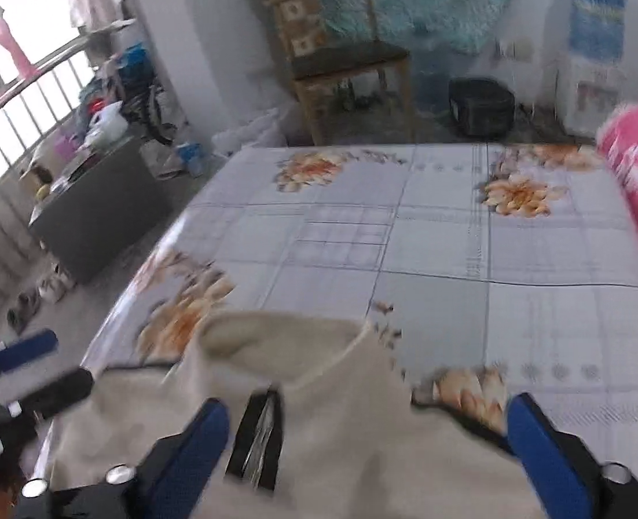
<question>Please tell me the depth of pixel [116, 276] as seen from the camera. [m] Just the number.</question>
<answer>1.313</answer>
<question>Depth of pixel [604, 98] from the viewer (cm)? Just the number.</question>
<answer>104.4</answer>
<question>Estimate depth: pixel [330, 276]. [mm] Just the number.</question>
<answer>334</answer>
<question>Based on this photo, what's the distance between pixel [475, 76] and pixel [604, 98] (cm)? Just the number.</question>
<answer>63.1</answer>
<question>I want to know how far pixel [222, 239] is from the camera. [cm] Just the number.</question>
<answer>42.0</answer>
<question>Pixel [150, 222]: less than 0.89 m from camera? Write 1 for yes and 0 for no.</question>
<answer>0</answer>
